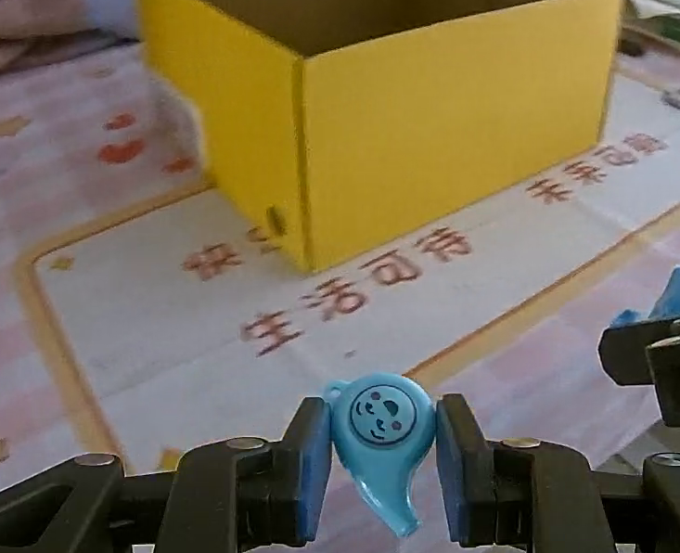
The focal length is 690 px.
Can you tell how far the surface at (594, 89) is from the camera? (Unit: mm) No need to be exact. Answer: 409
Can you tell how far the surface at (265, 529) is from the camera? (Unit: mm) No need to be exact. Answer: 98
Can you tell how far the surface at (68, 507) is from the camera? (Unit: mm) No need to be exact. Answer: 83
